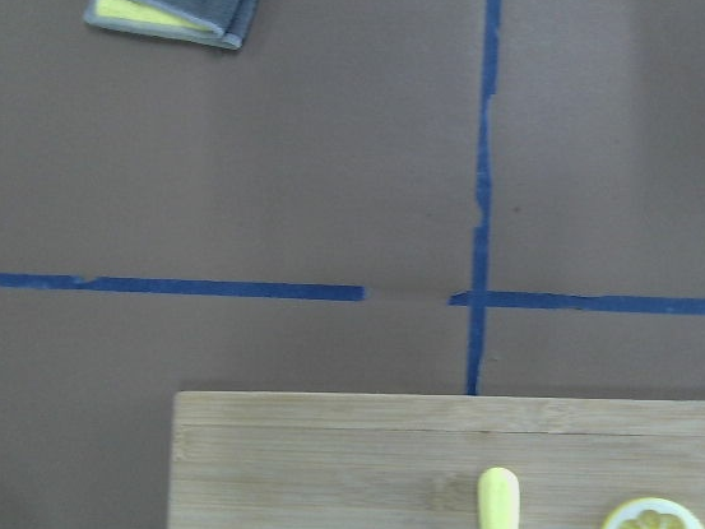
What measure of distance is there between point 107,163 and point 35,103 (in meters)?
0.07

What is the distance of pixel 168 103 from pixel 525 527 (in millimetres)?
357

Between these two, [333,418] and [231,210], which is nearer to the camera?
[333,418]

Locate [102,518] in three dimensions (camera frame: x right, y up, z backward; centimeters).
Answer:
(-16.5, -16.7, -38.9)

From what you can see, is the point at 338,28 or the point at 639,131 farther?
the point at 338,28

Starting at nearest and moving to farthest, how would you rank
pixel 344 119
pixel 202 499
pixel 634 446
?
pixel 634 446 < pixel 202 499 < pixel 344 119

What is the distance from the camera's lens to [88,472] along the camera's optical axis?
1.292ft

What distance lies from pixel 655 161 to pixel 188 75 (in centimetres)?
31.4

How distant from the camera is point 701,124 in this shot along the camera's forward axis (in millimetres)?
361

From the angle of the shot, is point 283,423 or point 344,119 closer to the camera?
point 283,423

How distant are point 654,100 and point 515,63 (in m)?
0.09

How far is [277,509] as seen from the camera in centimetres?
35.6

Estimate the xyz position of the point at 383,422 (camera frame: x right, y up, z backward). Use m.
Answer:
(0.018, -0.095, -0.353)

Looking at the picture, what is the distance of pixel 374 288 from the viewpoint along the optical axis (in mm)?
380

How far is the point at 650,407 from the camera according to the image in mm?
334

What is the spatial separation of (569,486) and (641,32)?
0.932 feet

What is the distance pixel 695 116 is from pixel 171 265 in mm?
350

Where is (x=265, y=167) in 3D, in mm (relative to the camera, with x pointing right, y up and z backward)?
(-58, 65, -400)

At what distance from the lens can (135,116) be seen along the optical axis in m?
0.42

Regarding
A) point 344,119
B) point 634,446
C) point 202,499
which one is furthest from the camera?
point 344,119

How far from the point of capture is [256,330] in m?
0.39

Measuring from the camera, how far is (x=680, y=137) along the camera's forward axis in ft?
1.19

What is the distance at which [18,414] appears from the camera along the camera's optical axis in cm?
40.6
